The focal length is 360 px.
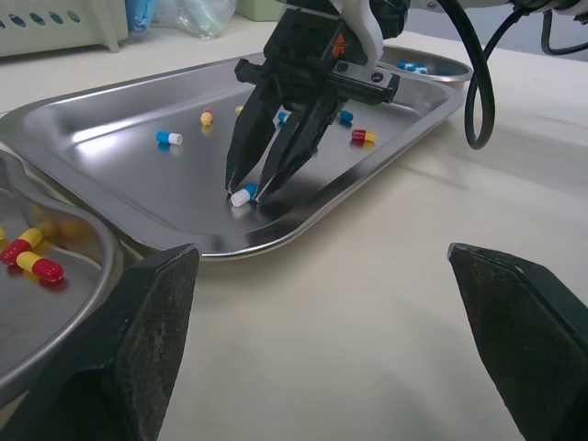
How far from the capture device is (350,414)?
4.12 inches

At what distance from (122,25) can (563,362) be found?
0.53 m

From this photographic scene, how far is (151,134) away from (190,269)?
7.65 inches

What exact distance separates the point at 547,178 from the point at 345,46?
15.9cm

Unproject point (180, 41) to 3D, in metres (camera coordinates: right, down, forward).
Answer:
(-0.160, -0.245, 0.496)

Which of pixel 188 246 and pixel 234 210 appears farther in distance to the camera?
pixel 234 210

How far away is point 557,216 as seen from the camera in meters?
0.20

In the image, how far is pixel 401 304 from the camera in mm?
140

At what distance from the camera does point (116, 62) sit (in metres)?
0.39

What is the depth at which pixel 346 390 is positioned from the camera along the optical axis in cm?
11.1

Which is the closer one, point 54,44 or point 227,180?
point 227,180

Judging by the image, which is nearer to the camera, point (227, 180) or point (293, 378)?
point (293, 378)

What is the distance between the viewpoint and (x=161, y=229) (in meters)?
0.14

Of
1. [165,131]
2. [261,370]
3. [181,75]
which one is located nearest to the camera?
[261,370]

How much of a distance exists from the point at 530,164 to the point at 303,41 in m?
0.18

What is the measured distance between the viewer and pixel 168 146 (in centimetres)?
24.1

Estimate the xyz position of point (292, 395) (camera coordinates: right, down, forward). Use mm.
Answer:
(-1, 53, 108)

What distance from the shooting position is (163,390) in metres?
0.07

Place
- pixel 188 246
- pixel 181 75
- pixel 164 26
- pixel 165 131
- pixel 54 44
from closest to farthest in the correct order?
pixel 188 246, pixel 165 131, pixel 181 75, pixel 54 44, pixel 164 26

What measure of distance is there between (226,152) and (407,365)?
17.2 cm

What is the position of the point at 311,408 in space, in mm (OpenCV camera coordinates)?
(5, 56, 106)

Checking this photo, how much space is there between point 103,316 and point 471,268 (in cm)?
8.3

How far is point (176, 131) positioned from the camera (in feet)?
0.86
